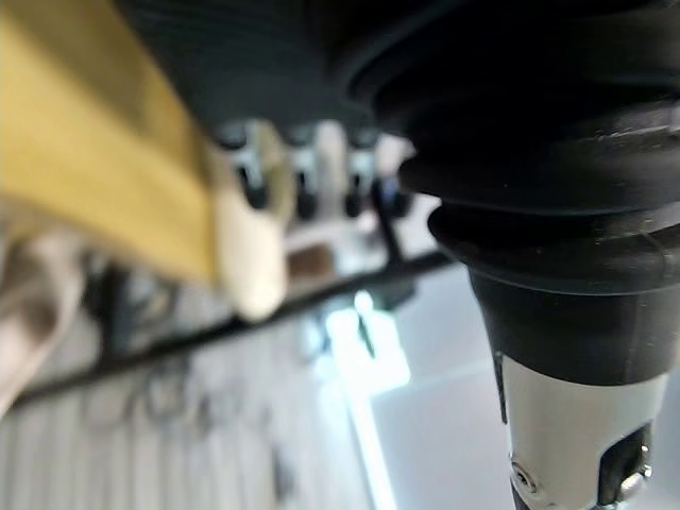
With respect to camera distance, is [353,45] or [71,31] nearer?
[353,45]

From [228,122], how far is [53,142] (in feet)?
0.54

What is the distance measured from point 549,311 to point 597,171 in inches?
1.47

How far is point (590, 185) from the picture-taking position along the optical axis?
0.201 ft

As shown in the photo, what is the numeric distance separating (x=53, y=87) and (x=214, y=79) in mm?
176

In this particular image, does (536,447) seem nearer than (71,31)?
Yes

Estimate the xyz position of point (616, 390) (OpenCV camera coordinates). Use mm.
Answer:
(70, 30, 86)

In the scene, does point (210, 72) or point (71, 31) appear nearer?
point (210, 72)

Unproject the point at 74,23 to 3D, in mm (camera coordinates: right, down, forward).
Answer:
(-162, -149, 195)

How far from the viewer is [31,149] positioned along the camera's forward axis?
18.2 centimetres

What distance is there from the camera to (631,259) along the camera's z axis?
2.64 inches

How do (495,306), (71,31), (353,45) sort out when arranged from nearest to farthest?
(353,45)
(495,306)
(71,31)

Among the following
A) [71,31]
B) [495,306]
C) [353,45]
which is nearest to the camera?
[353,45]

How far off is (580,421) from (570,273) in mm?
51

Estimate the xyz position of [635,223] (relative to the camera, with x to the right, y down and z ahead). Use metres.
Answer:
(0.058, -0.010, 0.067)

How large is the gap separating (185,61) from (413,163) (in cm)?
6.2

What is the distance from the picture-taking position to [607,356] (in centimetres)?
8.3

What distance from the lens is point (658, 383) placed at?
3.39 inches

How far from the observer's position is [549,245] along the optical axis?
7.3 cm

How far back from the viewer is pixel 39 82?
0.18 m

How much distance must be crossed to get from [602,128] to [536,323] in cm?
4.8

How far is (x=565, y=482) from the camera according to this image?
4.16 inches

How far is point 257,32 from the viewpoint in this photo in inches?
2.95
